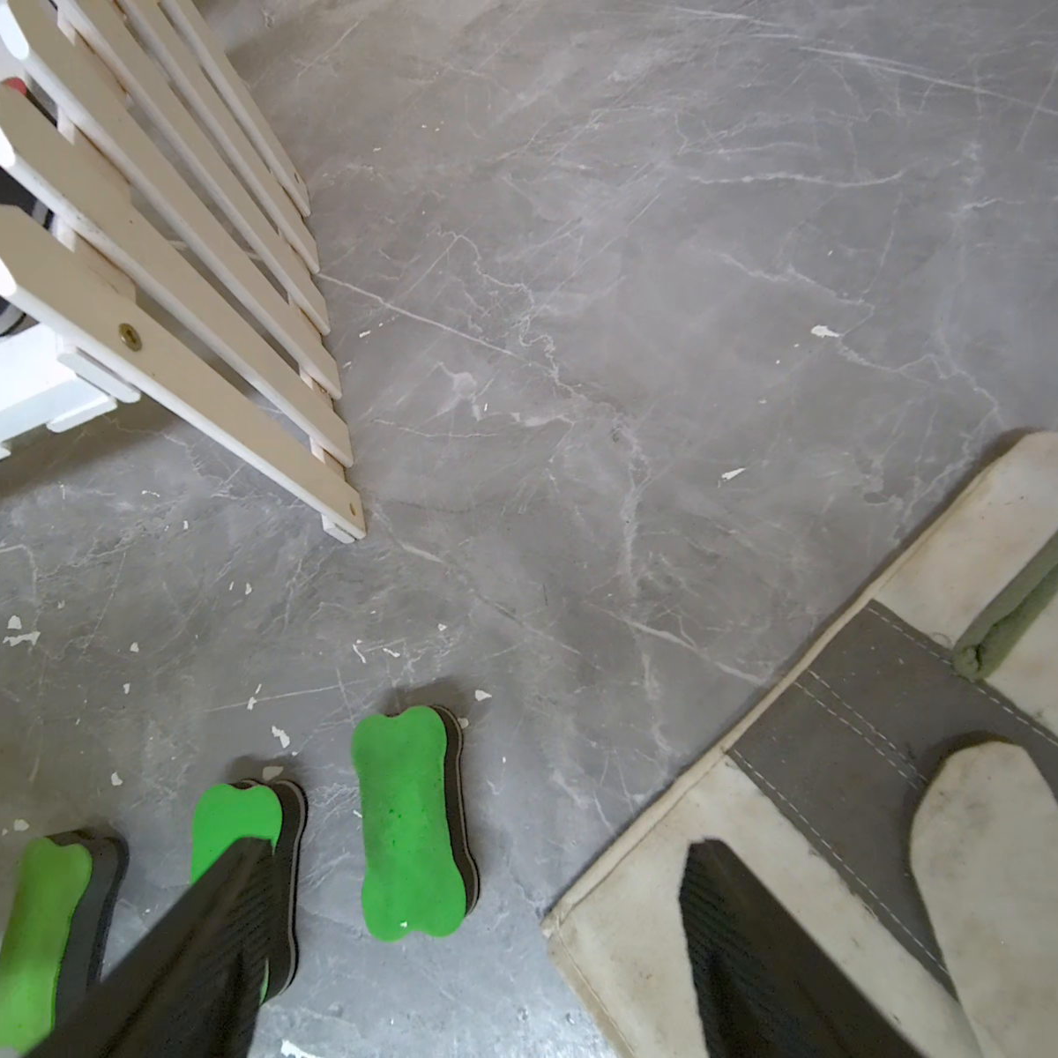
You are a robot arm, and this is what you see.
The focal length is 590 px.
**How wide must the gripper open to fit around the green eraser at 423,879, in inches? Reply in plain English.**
The green eraser at 423,879 is approximately 1.5 in in width.

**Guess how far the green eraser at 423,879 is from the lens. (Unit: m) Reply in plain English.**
The green eraser at 423,879 has a depth from the camera of 0.208 m.

